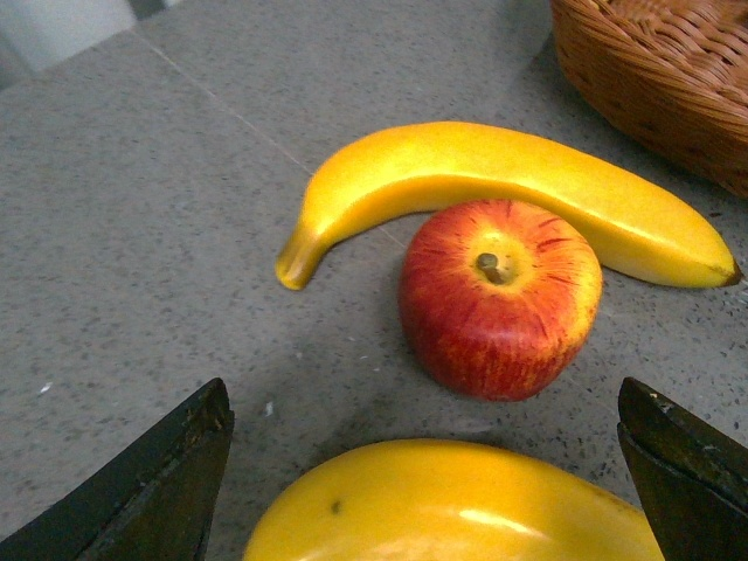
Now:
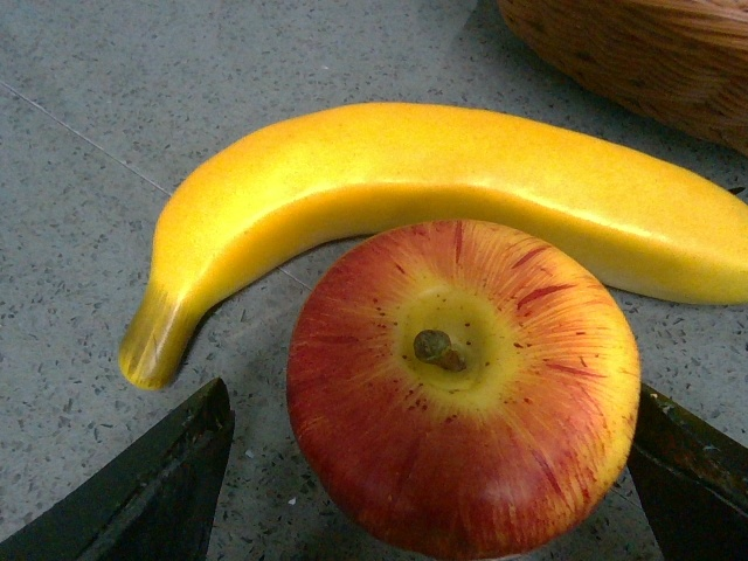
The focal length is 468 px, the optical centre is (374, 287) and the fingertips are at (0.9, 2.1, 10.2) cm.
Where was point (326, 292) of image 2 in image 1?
[430, 228]
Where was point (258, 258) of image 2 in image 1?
[369, 216]
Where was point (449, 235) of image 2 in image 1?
[503, 206]
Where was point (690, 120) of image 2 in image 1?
[688, 160]
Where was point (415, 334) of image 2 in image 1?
[479, 254]
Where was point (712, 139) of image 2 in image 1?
[704, 176]
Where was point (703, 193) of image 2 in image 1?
[674, 207]
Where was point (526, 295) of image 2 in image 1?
[543, 241]
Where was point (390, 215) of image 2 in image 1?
[462, 197]
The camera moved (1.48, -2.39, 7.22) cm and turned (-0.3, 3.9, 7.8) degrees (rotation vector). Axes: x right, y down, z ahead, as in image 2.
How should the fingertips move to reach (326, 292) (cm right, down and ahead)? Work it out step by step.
In image 1: (430, 228)
Lens distortion: small
With the camera's turn undone = (430, 228) rotated by (0.3, -3.9, -7.8) degrees = (389, 221)
Disparity in y = 221 − 292 = -71 px
Pixels from centre = 221 − 287 = -66 px
Depth = (focal length × move down − pixels from centre × move ahead) / disparity = (468 × (-2.39) − (-66) × 7.22) / (-71) = (-1118.52 − (-476.52)) / (-71) = -642 / (-71) = 9.0 cm
Right of the camera = (x − centre x) × depth / focal length = (326 − 374) × 9.0 / 468 = -0.9 cm
Down from the camera = (y − centre y) × depth / focal length = (292 − 287) × 9.0 / 468 = 0.1 cm
Offset = (right, down, depth) − fingertips = (-0.9, 0.1, 9.0) − (0.9, 2.1, 10.2) = (-1.8, -2.0, -1.2) cm
Between the fingers? no
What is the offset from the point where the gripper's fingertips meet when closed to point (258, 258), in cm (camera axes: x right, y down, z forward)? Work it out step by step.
In image 1: (369, 216)
Lens distortion: small
With the camera's turn undone = (369, 216) rotated by (0.3, -3.9, -7.8) degrees = (327, 217)
Disparity in x = 327 − 258 = 69 px
Pixels from centre = 327 − 374 = -47 px
Depth = (focal length × move right − pixels from centre × move ahead) / disparity = (468 × 1.48 − (-47) × 7.22) / 69 = (692.64 − (-339.34)) / 69 = 1031.98 / 69 = 15.0 cm
Right of the camera = (x − centre x) × depth / focal length = (258 − 374) × 15.0 / 468 = -3.7 cm
Down from the camera = (y − centre y) × depth / focal length = (258 − 287) × 15.0 / 468 = -0.9 cm
Offset = (right, down, depth) − fingertips = (-3.7, -0.9, 15.0) − (0.9, 2.1, 10.2) = (-4.6, -3.0, 4.8) cm
Between the fingers? no
